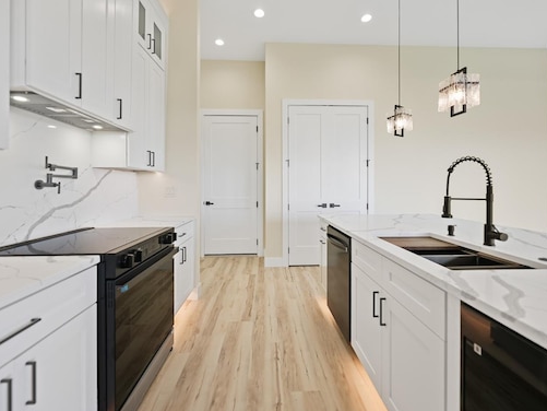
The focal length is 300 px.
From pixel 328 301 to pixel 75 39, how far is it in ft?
8.62

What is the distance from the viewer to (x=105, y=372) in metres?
1.38

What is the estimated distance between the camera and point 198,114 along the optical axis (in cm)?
335

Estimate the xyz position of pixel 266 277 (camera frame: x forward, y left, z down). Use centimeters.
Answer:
(420, 9, 98)

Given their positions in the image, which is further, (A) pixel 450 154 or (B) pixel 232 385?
(A) pixel 450 154

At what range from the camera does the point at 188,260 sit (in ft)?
9.84

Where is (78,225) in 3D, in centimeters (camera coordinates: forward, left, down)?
(222, 143, 15)

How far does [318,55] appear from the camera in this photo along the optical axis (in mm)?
4638

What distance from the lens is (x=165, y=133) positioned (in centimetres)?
326

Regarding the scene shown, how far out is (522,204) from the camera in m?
4.98

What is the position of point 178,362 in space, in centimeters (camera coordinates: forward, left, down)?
(216, 67, 110)

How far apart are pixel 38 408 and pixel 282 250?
3809mm

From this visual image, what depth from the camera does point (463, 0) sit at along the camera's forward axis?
144 inches

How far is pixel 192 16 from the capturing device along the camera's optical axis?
330 centimetres

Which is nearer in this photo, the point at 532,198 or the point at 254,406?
the point at 254,406

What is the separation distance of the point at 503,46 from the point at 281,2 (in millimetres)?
3815

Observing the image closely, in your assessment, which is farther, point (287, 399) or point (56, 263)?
point (287, 399)

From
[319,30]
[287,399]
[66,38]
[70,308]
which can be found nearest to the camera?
[70,308]

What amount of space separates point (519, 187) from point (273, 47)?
180 inches

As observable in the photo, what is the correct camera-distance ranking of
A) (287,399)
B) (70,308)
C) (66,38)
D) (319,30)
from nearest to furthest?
1. (70,308)
2. (66,38)
3. (287,399)
4. (319,30)

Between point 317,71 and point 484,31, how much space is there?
2478mm

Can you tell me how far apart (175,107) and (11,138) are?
72.7 inches

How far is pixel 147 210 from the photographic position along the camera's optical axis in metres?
3.24
